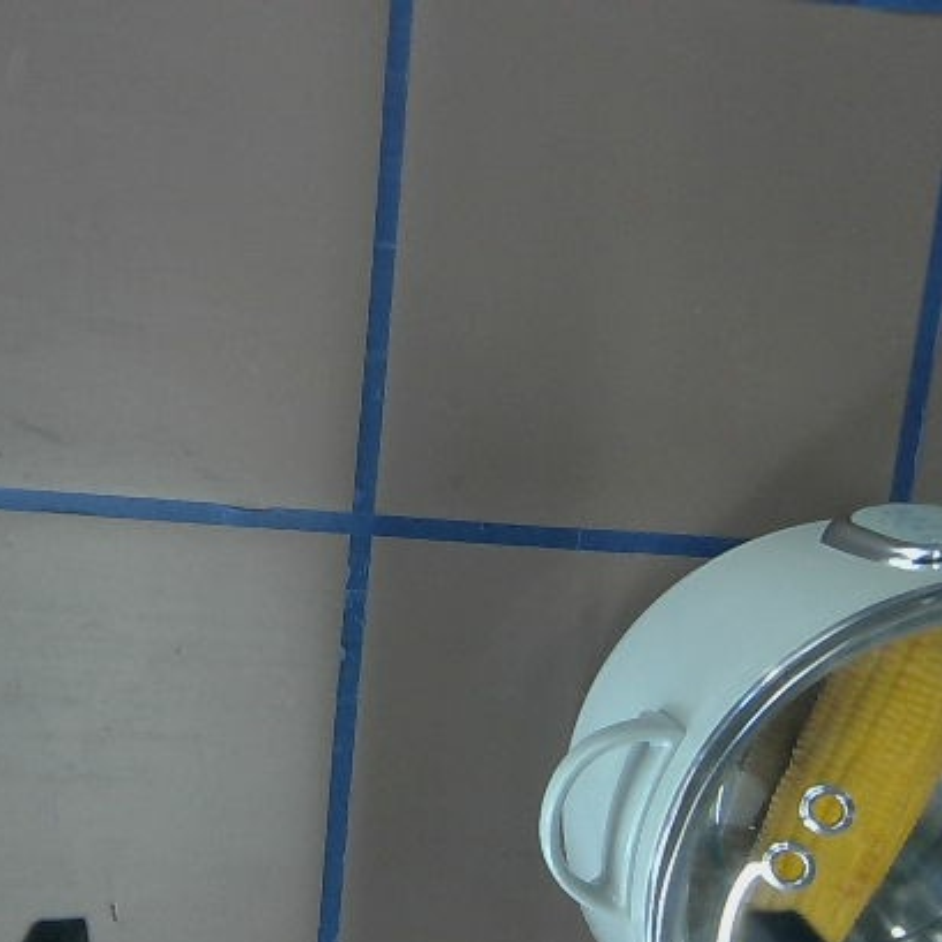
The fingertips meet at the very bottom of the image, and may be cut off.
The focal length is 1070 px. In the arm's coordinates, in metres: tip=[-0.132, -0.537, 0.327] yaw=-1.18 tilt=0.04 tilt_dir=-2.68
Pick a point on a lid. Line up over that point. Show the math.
Lid: pixel (867, 800)
Where the gripper would land: (349, 578)
Gap right in the image ≈ 0.193 m
Gap up in the image ≈ -0.072 m
Image right, in the arm's axes = (cos(yaw), sin(yaw)) = (cos(-1.18), sin(-1.18)) = (0.381, -0.925)
Image up, in the arm's axes = (-sin(yaw), cos(yaw)) = (0.925, 0.381)
Move = gap right · image right + gap up · image up = 0.193 · (0.381, -0.925) + (-0.072) · (0.925, 0.381) = (0.007, -0.206) m
Target = tip + move = (-0.132, -0.537) + (0.007, -0.206) = (-0.125, -0.743) m
Distance to move = √(0.007² + (-0.206)²) = 0.206 m
Lined up already (within 0.02 m)? 0.206 ≥ 0.02, so no
